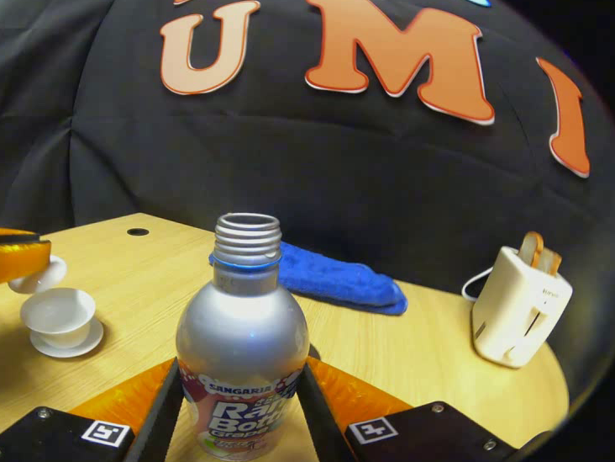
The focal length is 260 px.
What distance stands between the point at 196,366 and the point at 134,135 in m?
0.599

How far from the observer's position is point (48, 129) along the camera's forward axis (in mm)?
341

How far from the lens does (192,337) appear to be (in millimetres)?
84

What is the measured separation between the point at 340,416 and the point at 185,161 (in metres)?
0.561

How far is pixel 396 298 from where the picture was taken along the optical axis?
37.0cm

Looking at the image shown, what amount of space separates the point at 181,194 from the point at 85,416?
55.6 cm

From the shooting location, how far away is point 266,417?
93 millimetres

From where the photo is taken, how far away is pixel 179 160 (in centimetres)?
49.0

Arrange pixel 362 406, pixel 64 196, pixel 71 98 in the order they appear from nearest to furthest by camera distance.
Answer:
pixel 362 406, pixel 71 98, pixel 64 196

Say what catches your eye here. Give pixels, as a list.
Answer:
- open teacup (58, 310)
- water bottle (241, 344)
- toaster (520, 305)

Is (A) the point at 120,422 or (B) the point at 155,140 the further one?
(B) the point at 155,140

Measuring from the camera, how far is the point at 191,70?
37.6 cm

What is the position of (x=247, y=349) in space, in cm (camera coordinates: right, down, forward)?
(-2.0, 4.9, 8.2)

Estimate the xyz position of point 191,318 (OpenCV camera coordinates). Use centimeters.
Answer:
(-4.4, 3.9, 8.7)

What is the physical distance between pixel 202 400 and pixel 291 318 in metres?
0.063

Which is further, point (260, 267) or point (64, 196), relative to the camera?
point (64, 196)

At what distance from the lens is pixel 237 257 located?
86mm

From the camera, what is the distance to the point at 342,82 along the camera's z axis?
355 millimetres
